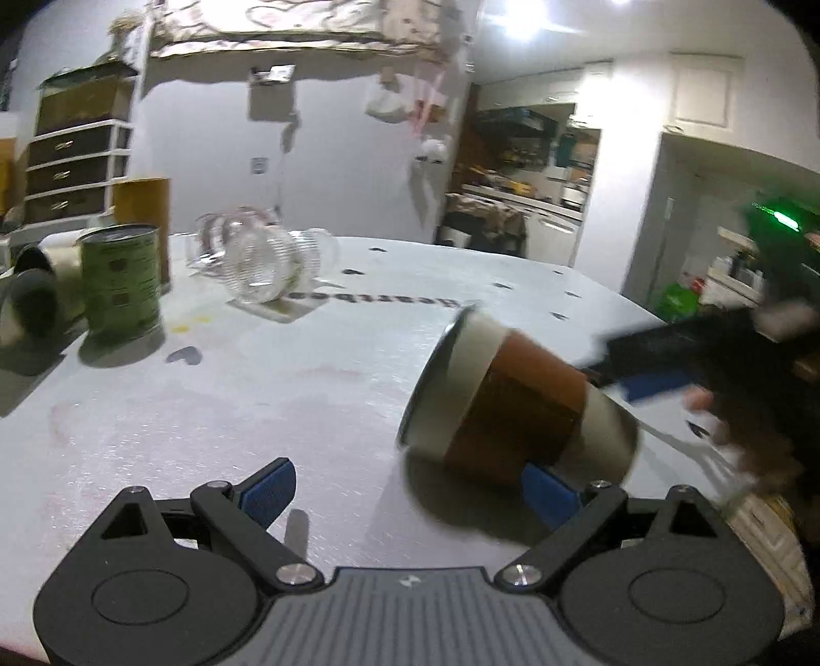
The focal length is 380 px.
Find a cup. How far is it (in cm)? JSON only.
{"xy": [518, 404], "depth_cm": 14.2}
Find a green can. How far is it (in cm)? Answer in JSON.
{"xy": [122, 282], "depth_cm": 22.0}
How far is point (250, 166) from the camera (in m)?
1.02
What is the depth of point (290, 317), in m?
0.33
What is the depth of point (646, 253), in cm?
160.9
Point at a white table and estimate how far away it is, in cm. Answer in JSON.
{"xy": [307, 400], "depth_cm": 22.6}
